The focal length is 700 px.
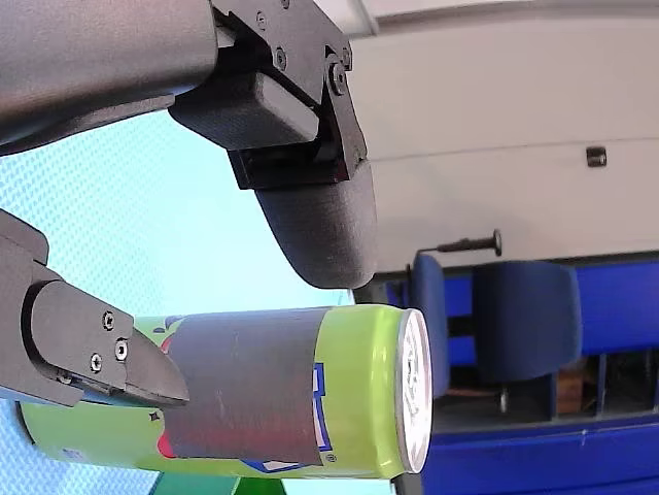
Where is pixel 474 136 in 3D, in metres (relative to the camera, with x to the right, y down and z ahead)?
(0.711, -0.535, 2.409)

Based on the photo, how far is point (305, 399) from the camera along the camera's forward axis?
0.196 meters

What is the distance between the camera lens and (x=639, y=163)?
222.8 cm

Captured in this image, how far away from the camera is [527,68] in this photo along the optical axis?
221.5cm

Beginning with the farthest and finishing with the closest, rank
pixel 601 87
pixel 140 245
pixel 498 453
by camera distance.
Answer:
pixel 498 453, pixel 601 87, pixel 140 245

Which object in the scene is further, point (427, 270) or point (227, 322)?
point (427, 270)

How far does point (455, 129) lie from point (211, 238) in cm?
218.9

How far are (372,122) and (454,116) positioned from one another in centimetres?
31.3

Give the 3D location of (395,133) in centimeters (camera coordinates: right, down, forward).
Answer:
(42.9, -55.2, 249.7)

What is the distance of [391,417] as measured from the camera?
19.1cm

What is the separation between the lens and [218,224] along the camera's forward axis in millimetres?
422

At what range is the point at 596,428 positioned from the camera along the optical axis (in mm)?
2659

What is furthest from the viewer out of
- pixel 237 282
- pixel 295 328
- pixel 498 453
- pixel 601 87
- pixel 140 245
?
pixel 498 453

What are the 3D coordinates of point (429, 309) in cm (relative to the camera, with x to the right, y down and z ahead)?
(46.8, 8.4, 213.4)

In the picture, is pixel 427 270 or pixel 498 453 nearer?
pixel 427 270

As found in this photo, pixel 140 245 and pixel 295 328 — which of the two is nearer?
pixel 295 328

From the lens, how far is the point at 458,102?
2366 millimetres

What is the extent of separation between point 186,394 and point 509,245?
2.551m

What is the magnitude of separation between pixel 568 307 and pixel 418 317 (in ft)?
7.691

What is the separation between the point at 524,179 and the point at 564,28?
0.621 metres

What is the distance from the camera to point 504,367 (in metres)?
2.356

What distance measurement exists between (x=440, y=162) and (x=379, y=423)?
7.961 feet

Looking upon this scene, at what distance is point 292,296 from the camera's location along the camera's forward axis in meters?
0.546
